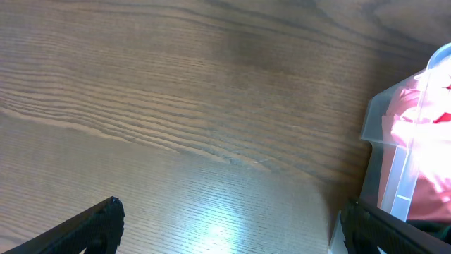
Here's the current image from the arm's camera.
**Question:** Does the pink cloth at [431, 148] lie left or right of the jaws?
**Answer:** Right.

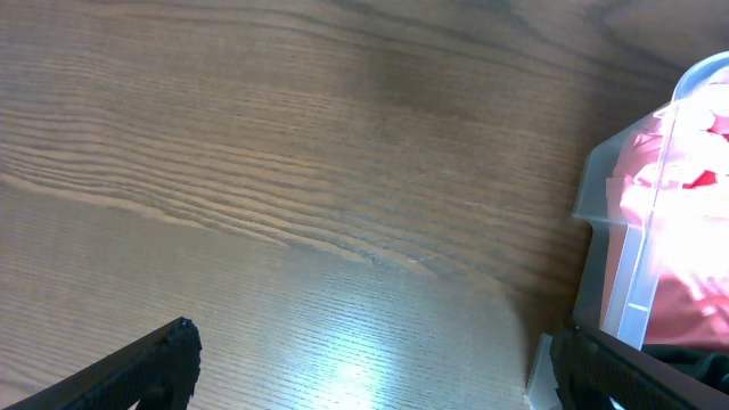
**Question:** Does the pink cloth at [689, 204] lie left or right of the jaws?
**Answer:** Right.

